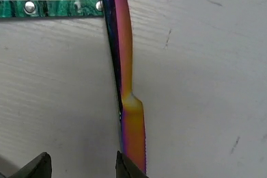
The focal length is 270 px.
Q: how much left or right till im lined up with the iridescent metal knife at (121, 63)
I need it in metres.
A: right by 0.025
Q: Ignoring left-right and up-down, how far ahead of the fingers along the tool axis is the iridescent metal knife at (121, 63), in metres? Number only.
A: 0.072
